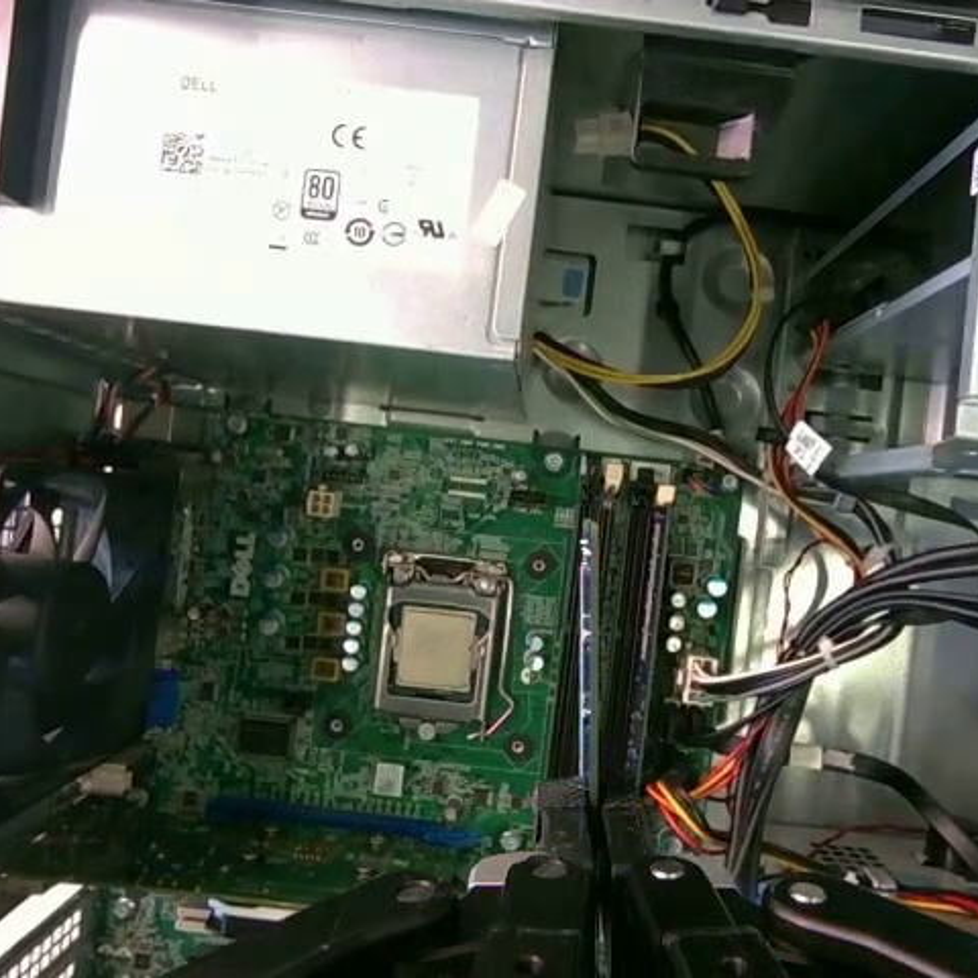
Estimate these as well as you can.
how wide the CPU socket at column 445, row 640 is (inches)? 2.0 in wide.
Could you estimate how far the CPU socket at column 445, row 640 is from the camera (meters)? Maybe 0.326 m.
